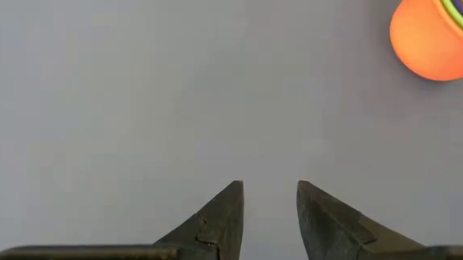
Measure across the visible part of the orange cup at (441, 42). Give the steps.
Actual size ≈ 4.4 cm
Endpoints: (416, 73), (457, 25)
Size in pixels = √((457 − 416)² + (73 − 25)²) = 63 px
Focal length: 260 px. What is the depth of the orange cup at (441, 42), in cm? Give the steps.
Depth = focal length × actual size ÷ size in pixels = 260 × 4.4 ÷ 63 = 18.2 cm
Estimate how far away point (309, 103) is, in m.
0.186
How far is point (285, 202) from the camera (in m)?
0.169
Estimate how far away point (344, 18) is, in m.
0.207
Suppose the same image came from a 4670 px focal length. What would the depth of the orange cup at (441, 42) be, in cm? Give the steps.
Depth = focal length × actual size ÷ size in pixels = 4670 × 4.4 ÷ 63 = 326.2 cm
